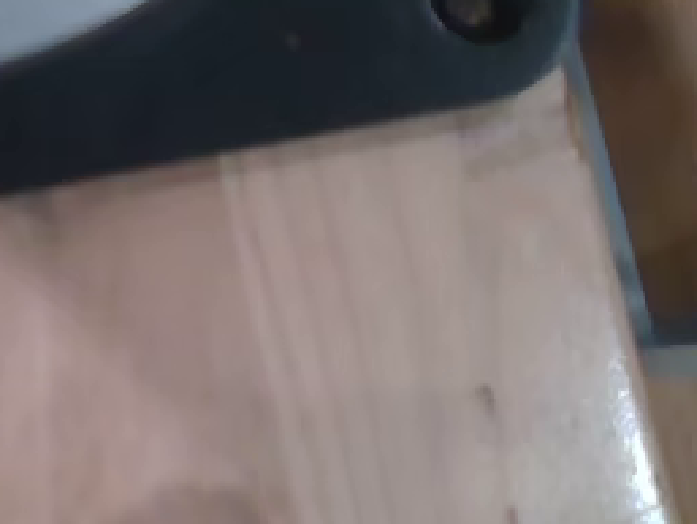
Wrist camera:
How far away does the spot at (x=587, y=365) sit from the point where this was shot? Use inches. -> roughly 7.7 inches
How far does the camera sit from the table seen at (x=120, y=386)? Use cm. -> roughly 18.3 centimeters
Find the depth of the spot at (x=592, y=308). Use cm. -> roughly 19.6 centimeters
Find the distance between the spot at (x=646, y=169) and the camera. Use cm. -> roughly 106.4 centimeters
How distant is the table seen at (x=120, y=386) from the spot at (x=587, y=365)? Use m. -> roughly 0.054 meters
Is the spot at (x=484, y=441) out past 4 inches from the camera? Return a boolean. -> true
